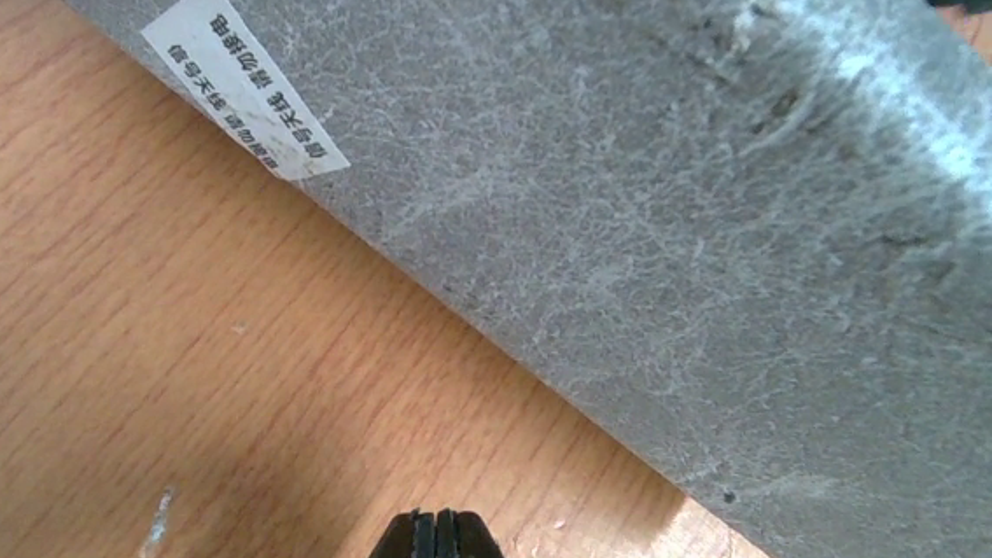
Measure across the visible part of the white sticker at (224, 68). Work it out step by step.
Actual span ≈ 2.6 cm
Opposite edges: (175, 5), (309, 176)
Apparent span = √((309 - 175)² + (176 - 5)²) = 217 px
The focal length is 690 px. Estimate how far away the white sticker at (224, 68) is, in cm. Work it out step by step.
Distance = focal length · actual span / apparent span = 690 · 2.6 / 217 = 8.3 cm
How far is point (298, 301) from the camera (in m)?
0.12
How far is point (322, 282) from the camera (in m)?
0.12
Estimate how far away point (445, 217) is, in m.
0.08
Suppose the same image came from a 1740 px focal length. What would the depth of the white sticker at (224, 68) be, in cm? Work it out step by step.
Distance = focal length · actual span / apparent span = 1740 · 2.6 / 217 = 20.8 cm
